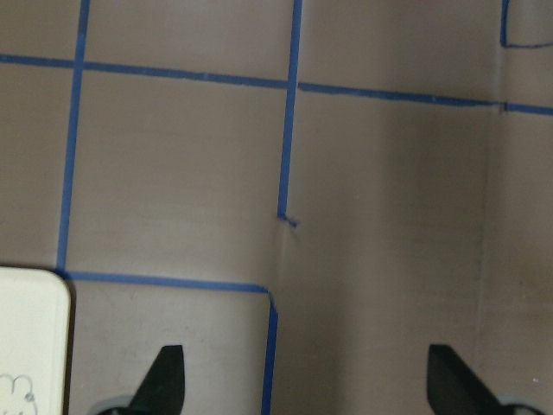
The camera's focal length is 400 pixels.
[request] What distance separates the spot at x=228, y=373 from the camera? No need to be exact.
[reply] Approximately 45 centimetres.
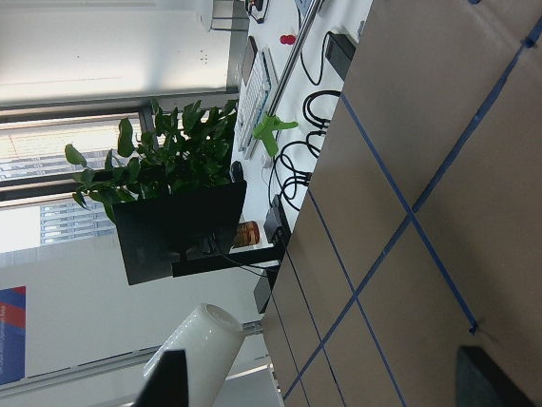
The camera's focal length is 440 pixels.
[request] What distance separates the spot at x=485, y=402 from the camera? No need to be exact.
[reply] Approximately 12 centimetres.
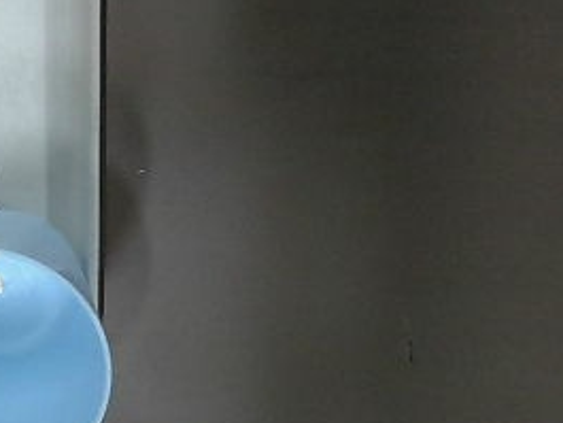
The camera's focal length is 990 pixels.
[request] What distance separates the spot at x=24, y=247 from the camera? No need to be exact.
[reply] Approximately 28 centimetres.
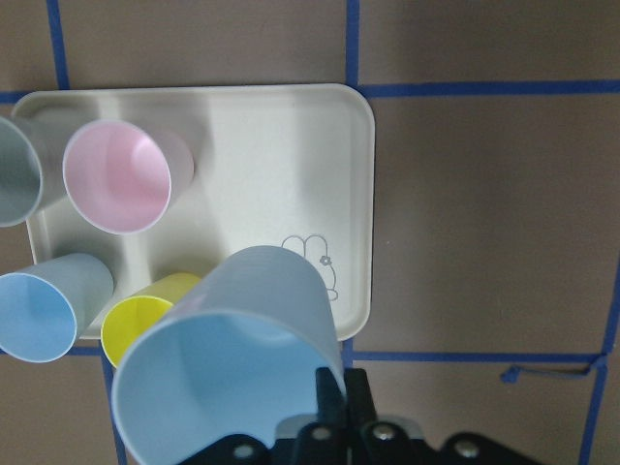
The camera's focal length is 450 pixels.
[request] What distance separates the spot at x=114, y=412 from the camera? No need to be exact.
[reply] Approximately 14 centimetres.
